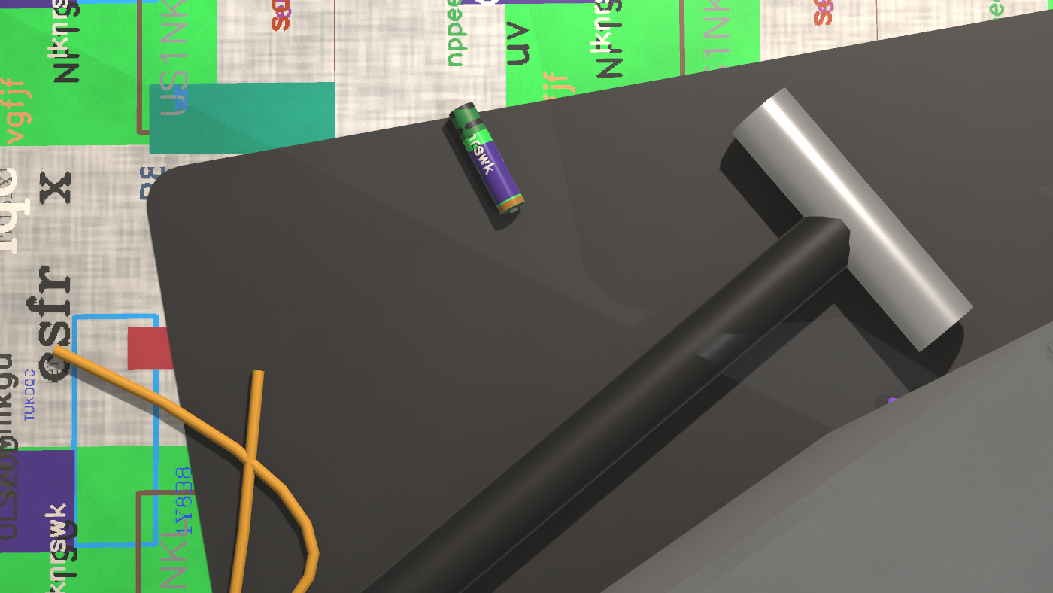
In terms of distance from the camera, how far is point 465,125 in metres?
1.191

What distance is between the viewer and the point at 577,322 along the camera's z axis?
1.195 m

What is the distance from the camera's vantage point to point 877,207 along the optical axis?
46.28 inches

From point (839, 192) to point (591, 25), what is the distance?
119 millimetres

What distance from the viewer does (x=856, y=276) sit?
3.878ft

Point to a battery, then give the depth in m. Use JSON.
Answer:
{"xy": [487, 158], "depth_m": 1.190}

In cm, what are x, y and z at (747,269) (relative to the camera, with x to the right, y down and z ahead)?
(8.4, -1.0, 117.8)

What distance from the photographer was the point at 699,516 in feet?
3.897

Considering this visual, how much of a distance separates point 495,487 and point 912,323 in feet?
0.555

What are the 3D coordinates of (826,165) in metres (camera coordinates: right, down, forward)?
(0.113, -0.050, 1.174)

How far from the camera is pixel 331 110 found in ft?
3.947

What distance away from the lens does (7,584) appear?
1.186 m

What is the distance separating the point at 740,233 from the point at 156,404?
0.234m

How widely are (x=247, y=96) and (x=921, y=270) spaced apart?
26.8 cm

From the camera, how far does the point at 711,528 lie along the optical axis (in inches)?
38.22
